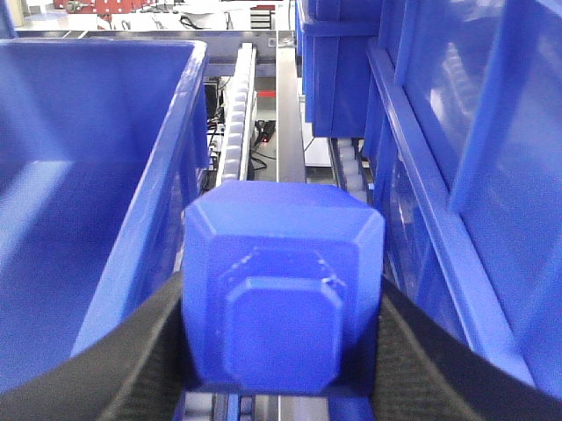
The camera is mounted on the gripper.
<question>Estimate the distance between the camera and the rack at x=291, y=105.
[A] 0.497 m
[B] 0.730 m</question>
<answer>[B] 0.730 m</answer>
<question>How far off is the rack at x=291, y=105 from the spot at pixel x=65, y=294?
[A] 0.452 m
[B] 0.244 m</question>
<answer>[A] 0.452 m</answer>
<question>Depth-wise, how much farther is the big blue bin at x=79, y=202 than the blue block at x=281, y=289?
[A] 0.460 m
[B] 0.264 m</question>
<answer>[A] 0.460 m</answer>
<question>Where along the depth axis is the spot at pixel x=241, y=85, counting from the camera?
[A] 0.837 m
[B] 0.592 m</question>
<answer>[A] 0.837 m</answer>
<question>How far from the camera would you say the spot at pixel x=65, y=294 is?
[A] 0.864 m
[B] 0.429 m
[C] 0.213 m</question>
<answer>[B] 0.429 m</answer>
<question>Report the depth value at the spot at pixel x=468, y=334.
[A] 0.113 m
[B] 0.159 m
[C] 0.223 m
[D] 0.313 m</question>
<answer>[C] 0.223 m</answer>
<question>Range to the spot at pixel x=185, y=64?
[A] 0.532 m
[B] 1.077 m</question>
<answer>[A] 0.532 m</answer>
